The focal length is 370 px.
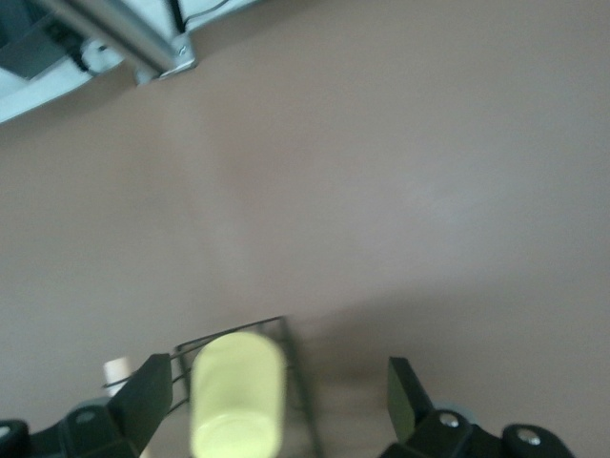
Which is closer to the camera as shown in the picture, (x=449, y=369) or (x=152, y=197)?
(x=449, y=369)

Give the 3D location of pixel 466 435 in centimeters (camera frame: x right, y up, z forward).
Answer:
(4.3, -5.5, 9.9)

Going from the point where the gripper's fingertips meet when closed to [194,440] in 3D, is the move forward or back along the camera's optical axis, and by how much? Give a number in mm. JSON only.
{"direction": "forward", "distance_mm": 28}

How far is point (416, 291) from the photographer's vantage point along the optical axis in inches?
14.24

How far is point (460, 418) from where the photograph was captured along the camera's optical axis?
104 mm

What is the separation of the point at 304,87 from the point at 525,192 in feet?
0.817

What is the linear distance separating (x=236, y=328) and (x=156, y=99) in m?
0.294

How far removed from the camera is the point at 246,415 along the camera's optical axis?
192mm

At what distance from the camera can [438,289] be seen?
1.170 ft

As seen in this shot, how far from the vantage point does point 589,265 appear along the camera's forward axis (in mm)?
326

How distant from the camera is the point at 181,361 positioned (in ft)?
1.371

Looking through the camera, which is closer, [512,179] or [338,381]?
[512,179]

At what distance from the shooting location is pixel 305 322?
0.387 m

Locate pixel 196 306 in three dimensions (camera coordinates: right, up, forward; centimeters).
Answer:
(-12.6, -8.7, 42.0)

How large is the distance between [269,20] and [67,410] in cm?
53.1

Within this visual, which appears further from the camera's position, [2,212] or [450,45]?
[2,212]

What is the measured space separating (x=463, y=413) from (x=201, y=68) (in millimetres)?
468

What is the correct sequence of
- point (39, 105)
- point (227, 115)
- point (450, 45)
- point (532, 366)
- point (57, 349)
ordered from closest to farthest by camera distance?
1. point (532, 366)
2. point (450, 45)
3. point (227, 115)
4. point (57, 349)
5. point (39, 105)

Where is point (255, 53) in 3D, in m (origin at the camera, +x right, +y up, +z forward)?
(-0.060, 0.204, 0.424)

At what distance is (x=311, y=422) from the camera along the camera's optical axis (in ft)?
1.241

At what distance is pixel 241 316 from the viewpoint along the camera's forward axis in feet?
1.330

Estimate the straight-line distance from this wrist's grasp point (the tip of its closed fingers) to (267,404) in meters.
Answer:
0.055

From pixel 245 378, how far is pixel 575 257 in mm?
307

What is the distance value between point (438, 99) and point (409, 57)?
0.181 feet

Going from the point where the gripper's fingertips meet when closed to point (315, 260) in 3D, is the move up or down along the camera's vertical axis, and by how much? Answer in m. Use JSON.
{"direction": "up", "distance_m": 0.029}

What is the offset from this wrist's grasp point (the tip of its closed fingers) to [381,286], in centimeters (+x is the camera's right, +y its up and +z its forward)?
(8.5, 0.3, 20.7)

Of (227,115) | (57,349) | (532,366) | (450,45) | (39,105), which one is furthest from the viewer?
(39,105)
